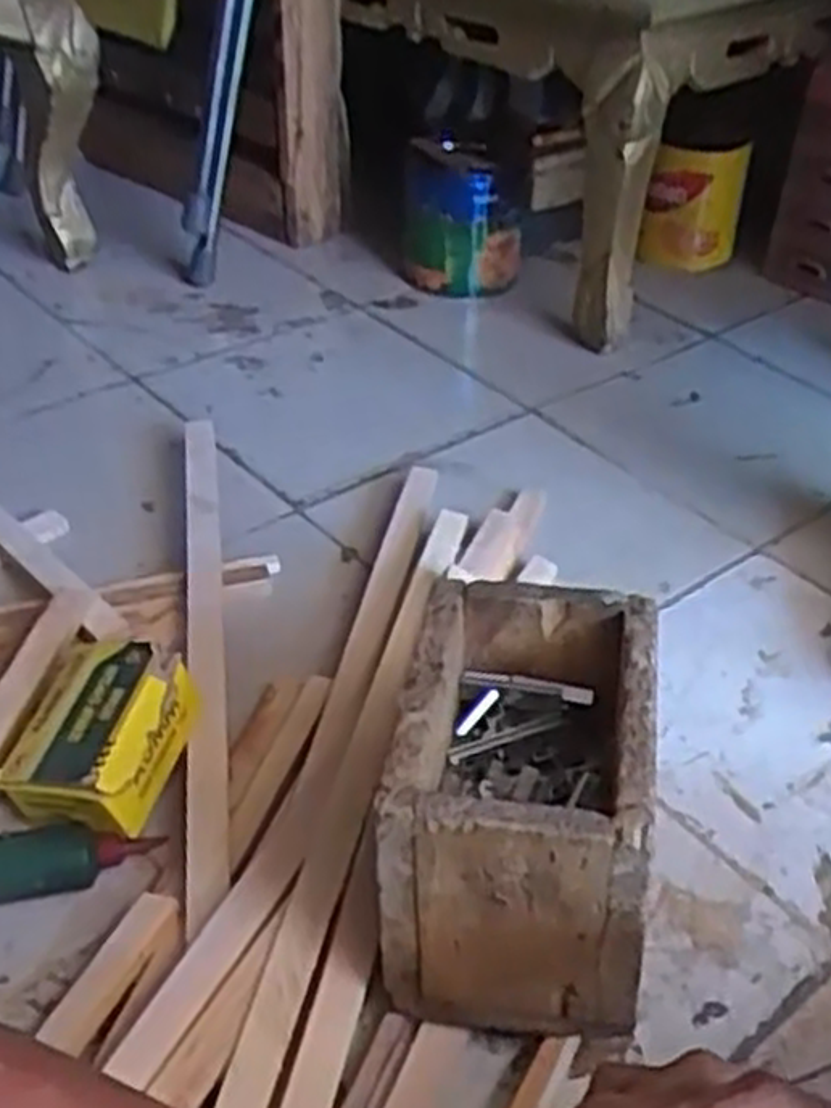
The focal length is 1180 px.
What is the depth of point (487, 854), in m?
0.619
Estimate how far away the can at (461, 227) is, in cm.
144.7
